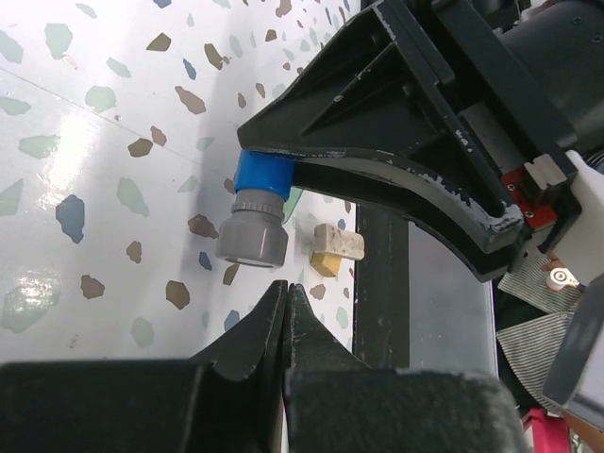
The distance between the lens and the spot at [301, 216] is 11.1 in.
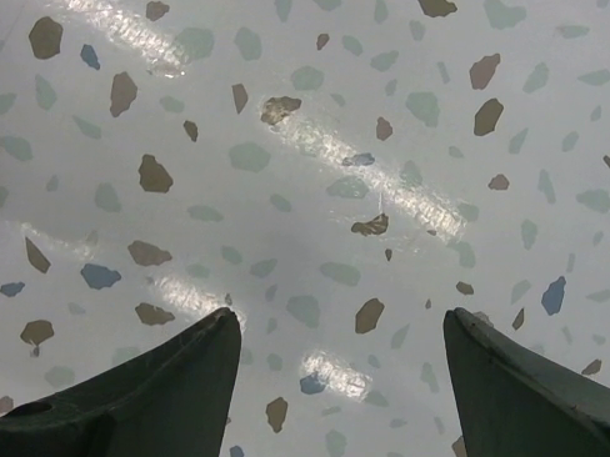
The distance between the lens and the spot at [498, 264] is 10.0 in.
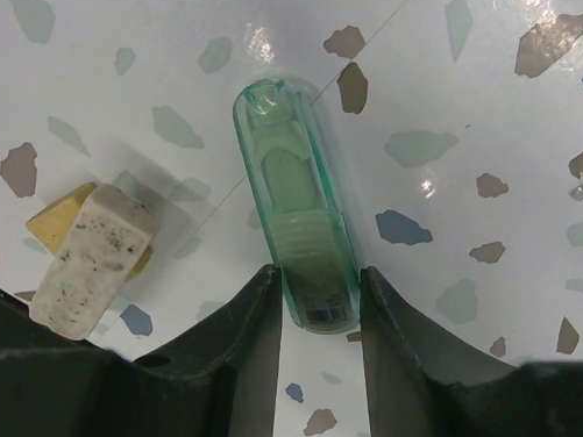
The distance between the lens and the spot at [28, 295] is 7.2 in.
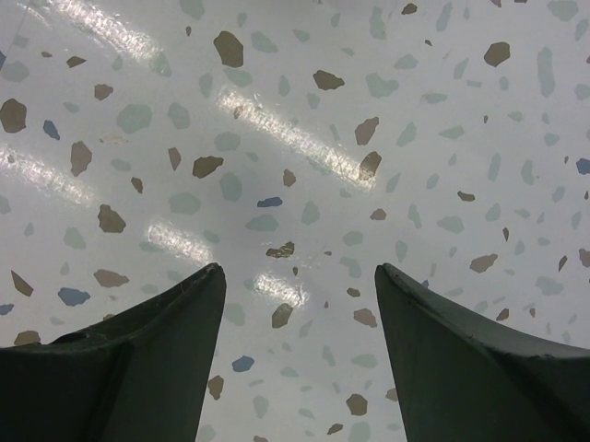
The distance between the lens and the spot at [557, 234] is 10.8 in.
